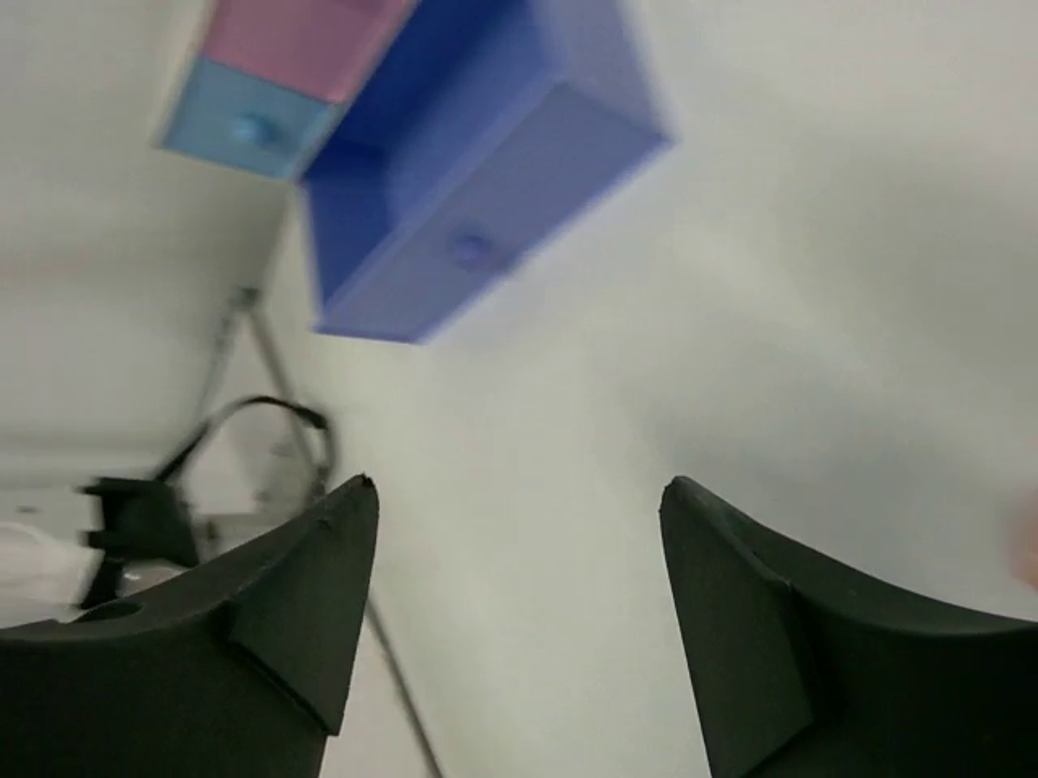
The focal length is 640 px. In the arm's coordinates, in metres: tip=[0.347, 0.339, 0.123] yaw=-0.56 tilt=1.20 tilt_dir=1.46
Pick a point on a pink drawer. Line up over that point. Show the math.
Pink drawer: pixel (315, 47)
Spot straight below the gripper: (788, 487)
Gap right in the picture ≈ -0.189 m
Gap up in the picture ≈ 0.233 m
Picture right, in the arm's axes = (cos(yaw), sin(yaw)) = (cos(-0.56), sin(-0.56)) = (0.847, -0.531)
Picture up, in the arm's axes = (-sin(yaw), cos(yaw)) = (0.531, 0.847)
Move = gap right × picture right + gap up × picture up = -0.189 × (0.847, -0.531) + 0.233 × (0.531, 0.847) = (-0.036, 0.298) m
Goal = tip + move = (0.347, 0.339) + (-0.036, 0.298) = (0.311, 0.637) m
Length of the move = √((-0.036)² + 0.298²) = 0.300 m
Lined up already (within 0.02 m)? 0.300 ≥ 0.02, so no
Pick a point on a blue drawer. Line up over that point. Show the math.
Blue drawer: pixel (235, 120)
Spot straight below the gripper: (788, 487)
Gap right in the picture ≈ -0.257 m
Gap up in the picture ≈ 0.216 m
Picture right, in the arm's axes = (cos(yaw), sin(yaw)) = (cos(-0.56), sin(-0.56)) = (0.847, -0.531)
Picture up, in the arm's axes = (-sin(yaw), cos(yaw)) = (0.531, 0.847)
Move = gap right × picture right + gap up × picture up = -0.257 × (0.847, -0.531) + 0.216 × (0.531, 0.847) = (-0.103, 0.319) m
Goal = tip + move = (0.347, 0.339) + (-0.103, 0.319) = (0.244, 0.658) m
Length of the move = √((-0.103)² + 0.319²) = 0.335 m
Lined up already (within 0.02 m)? 0.335 ≥ 0.02, so no
